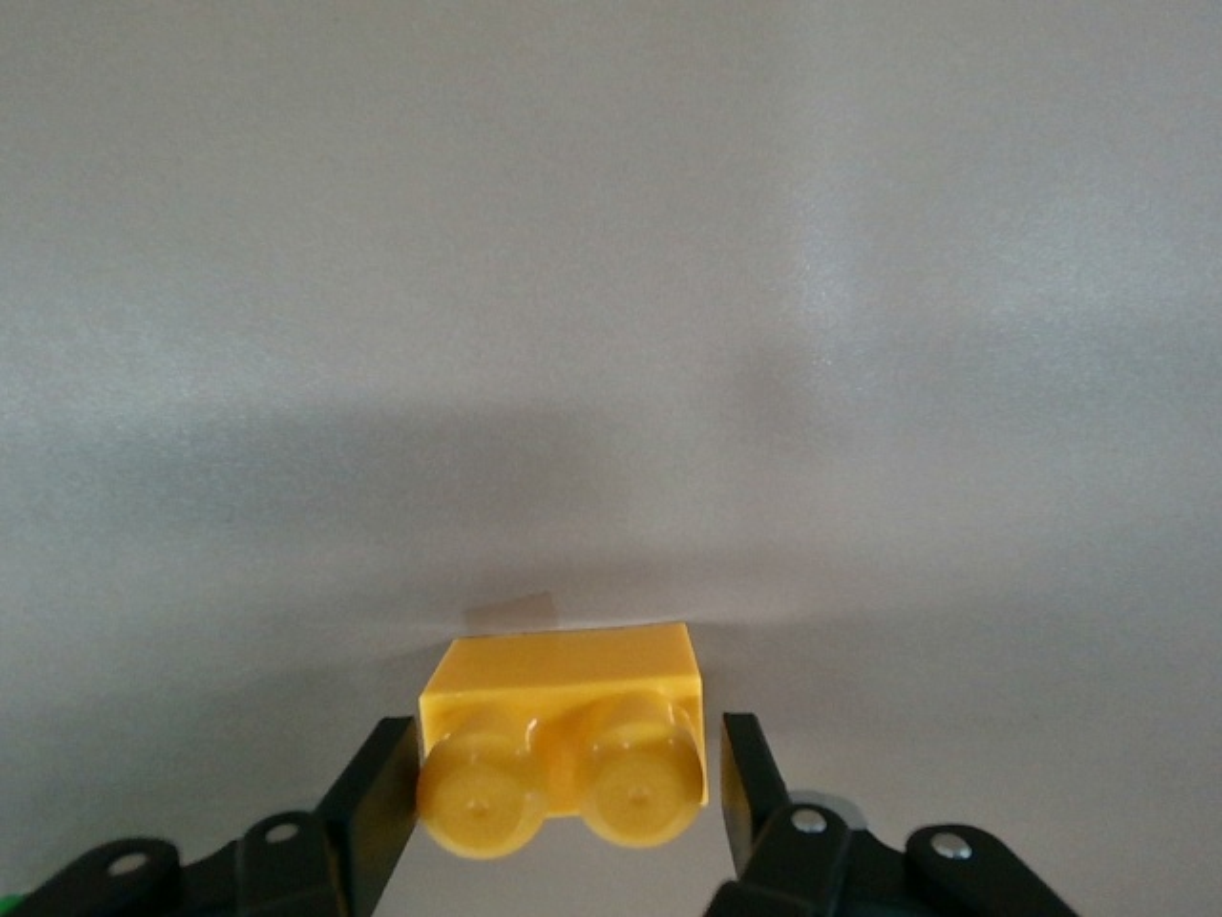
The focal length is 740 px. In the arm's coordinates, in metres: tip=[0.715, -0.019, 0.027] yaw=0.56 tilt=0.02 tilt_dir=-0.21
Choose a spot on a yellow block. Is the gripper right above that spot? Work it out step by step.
Yellow block: pixel (548, 725)
Spot straight below the gripper: (570, 746)
Gap right in the image ≈ -0.004 m
Gap up in the image ≈ 0.006 m
Image right, in the arm's axes = (cos(yaw), sin(yaw)) = (cos(0.56), sin(0.56)) = (0.847, 0.531)
Image up, in the arm's axes = (-sin(yaw), cos(yaw)) = (-0.531, 0.847)
Move = gap right × image right + gap up × image up = -0.004 × (0.847, 0.531) + 0.006 × (-0.531, 0.847) = (-0.007, 0.003) m
Goal = tip + move = (0.715, -0.019) + (-0.007, 0.003) = (0.708, -0.016) m
Distance to move = √((-0.007)² + 0.003²) = 0.008 m
Lined up (within 0.02 m)? 0.008 < 0.02, so yes
